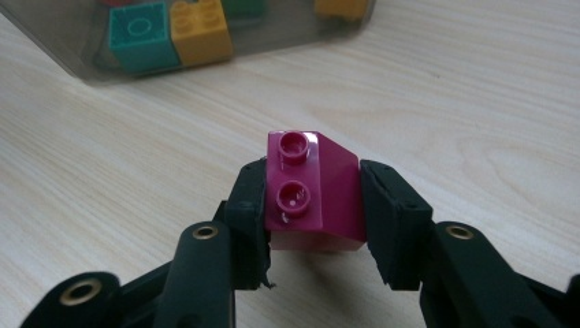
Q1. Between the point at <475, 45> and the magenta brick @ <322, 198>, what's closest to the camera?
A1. The magenta brick @ <322, 198>.

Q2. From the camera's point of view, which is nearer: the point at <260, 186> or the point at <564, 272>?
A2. The point at <260, 186>.

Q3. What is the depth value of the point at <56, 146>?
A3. Approx. 0.161 meters.

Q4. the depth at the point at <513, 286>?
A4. Approx. 0.051 meters.

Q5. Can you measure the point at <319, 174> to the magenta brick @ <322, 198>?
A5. Approx. 0.007 meters.

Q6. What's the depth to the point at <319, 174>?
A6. Approx. 0.081 meters.

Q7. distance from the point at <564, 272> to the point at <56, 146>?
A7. Approx. 0.243 meters.

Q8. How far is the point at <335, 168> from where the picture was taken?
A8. Approx. 0.088 meters.

